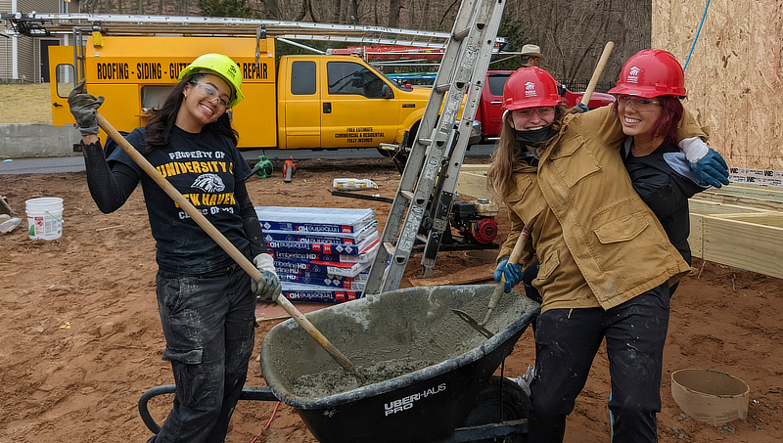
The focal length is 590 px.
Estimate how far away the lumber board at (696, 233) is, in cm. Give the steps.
Edge pixels: (695, 213), (695, 257)
Physical size ≈ 29.3 cm
Apparent size = 257 − 213 = 44 px
Distance from the camera = focal length × physical size ÷ apparent size = 590 × 29.3 ÷ 44 = 392.9 cm
